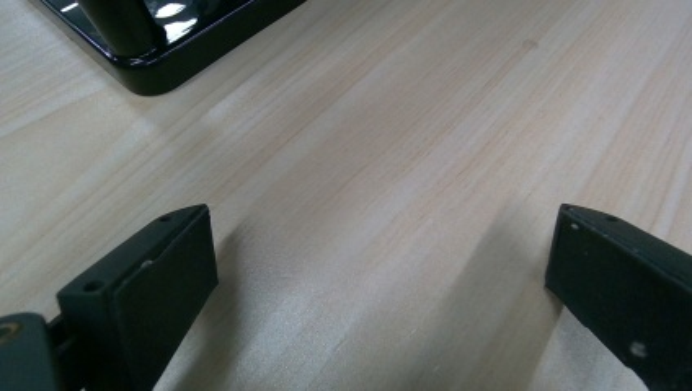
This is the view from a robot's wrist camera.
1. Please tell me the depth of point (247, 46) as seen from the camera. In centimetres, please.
14.0 centimetres
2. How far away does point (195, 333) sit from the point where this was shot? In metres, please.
0.092 metres
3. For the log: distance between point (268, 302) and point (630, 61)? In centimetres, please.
16.1 centimetres
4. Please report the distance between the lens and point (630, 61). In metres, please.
0.137 metres
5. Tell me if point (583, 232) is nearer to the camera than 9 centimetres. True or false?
true
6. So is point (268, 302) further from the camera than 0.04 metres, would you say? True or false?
true
